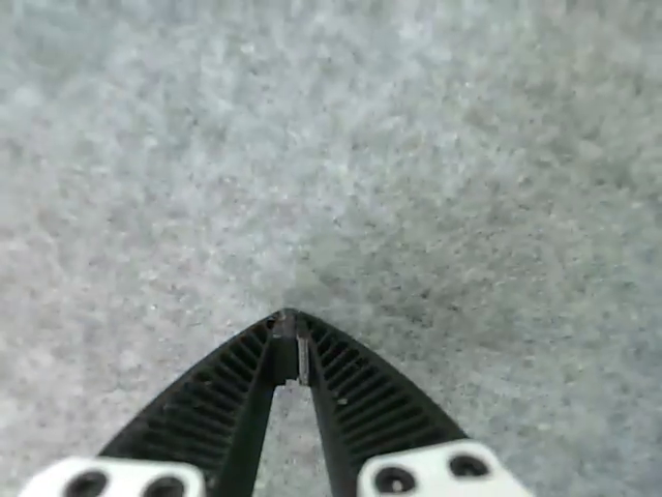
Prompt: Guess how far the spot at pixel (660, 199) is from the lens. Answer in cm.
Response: 11.3 centimeters

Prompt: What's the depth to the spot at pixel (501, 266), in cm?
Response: 11.7 centimeters

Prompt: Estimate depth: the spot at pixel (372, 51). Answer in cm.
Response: 10.0 centimeters

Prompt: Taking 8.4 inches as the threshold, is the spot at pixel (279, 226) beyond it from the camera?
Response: no

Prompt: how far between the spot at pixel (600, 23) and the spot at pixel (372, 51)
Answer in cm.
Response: 4.8 centimeters

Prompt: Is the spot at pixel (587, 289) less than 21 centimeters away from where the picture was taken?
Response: yes

